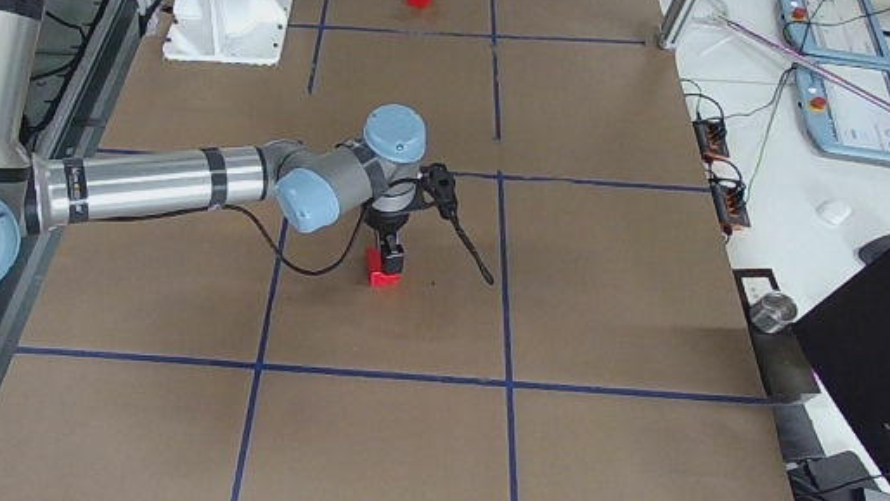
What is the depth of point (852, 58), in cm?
152.4
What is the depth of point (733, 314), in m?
1.073
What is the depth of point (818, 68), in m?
1.508
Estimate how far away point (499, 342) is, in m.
1.047
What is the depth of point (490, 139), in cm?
129.5
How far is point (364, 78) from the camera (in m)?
1.390
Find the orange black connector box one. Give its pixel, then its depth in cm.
(710, 132), 138.7 cm
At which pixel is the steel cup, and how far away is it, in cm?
(773, 312), 108.5 cm
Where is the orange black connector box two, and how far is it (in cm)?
(728, 193), 129.7 cm
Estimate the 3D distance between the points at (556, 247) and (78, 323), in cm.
83.1
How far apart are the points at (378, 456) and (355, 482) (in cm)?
4.8
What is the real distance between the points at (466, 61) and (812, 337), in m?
0.818
